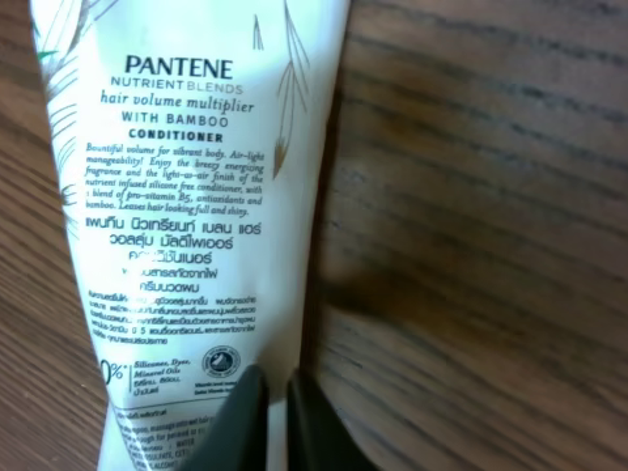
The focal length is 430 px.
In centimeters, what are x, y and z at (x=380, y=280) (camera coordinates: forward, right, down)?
(11.4, 1.7, 1.2)

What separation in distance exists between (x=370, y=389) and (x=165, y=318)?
6.2cm

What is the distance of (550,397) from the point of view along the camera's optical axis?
11.1 centimetres

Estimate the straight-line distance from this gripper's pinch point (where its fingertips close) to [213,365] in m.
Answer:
0.015

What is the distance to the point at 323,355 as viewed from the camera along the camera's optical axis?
0.121 m

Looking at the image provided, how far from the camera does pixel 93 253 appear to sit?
3.41 inches

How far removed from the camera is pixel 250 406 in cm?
7.3

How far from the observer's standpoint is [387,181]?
0.356ft

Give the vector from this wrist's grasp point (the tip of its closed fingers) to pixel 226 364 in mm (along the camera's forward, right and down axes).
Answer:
(1, -11, -5)

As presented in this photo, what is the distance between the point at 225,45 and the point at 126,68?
2.1cm

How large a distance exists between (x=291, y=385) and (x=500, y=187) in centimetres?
6.6

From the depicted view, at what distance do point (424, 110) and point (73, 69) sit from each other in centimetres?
7.9

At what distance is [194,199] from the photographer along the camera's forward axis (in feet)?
0.288

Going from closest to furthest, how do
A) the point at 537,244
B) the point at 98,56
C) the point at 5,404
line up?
the point at 98,56 → the point at 537,244 → the point at 5,404

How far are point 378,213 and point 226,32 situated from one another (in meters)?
0.056

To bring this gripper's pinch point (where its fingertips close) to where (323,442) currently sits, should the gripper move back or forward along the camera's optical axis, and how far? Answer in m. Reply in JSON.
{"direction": "back", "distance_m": 0.033}

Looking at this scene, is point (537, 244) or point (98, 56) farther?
point (537, 244)

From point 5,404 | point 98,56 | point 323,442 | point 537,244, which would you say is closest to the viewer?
point 323,442

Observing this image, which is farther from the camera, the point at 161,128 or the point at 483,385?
the point at 483,385

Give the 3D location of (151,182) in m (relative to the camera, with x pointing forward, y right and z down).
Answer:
(0.086, -0.034, -0.011)

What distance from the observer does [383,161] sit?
0.108 m

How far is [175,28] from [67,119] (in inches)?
1.17

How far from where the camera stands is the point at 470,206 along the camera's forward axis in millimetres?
106

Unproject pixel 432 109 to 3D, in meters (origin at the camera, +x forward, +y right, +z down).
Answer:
(0.103, 0.028, -0.030)

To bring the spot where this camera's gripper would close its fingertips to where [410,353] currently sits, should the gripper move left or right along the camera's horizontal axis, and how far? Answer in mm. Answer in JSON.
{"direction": "right", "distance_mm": 34}

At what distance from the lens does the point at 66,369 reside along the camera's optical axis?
0.142m

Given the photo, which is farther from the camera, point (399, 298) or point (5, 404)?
point (5, 404)
